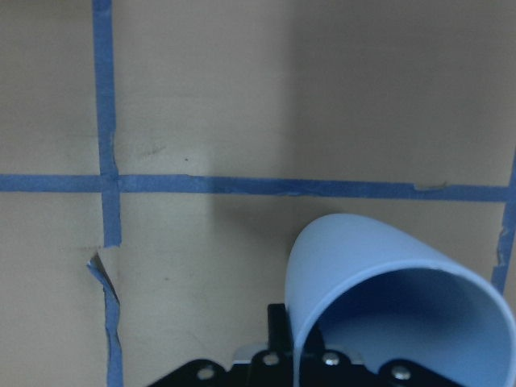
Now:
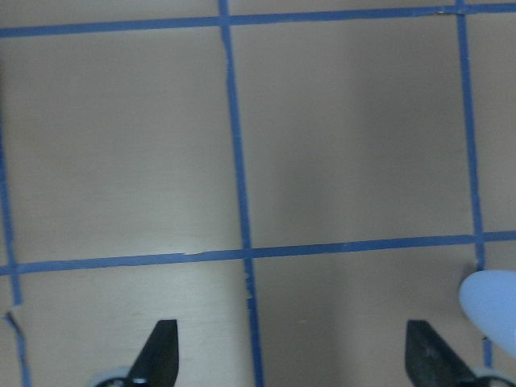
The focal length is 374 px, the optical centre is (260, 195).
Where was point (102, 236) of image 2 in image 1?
[278, 139]
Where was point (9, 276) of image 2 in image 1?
[101, 195]
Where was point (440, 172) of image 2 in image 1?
out of view
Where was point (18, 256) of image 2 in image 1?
[124, 161]
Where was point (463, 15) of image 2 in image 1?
out of view
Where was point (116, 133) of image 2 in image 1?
out of view
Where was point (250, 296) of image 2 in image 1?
[503, 262]
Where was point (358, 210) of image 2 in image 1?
out of view
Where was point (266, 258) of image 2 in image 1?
out of view
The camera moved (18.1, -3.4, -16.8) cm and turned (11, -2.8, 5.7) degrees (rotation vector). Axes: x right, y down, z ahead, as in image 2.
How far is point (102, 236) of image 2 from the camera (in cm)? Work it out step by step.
In image 1: (278, 139)
Lens distortion: small
Corrected for the turn = (278, 139) rotated by (-11, 2.8, -5.7) degrees = (294, 209)
Parallax in x = 294 - 102 = 192 px
Pixels from centre = 294 - 260 = 34 px
Depth = (focal length × move right - pixels from centre × move ahead) / parallax = (374 × 18.1 - 34 × (-16.8)) / 192 = (6769.4 - (-571.2)) / 192 = 7340.6 / 192 = 38.2 cm
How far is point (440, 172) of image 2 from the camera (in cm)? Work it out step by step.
In image 1: out of view, so can't triangulate
Depth ≈ 38.8 cm
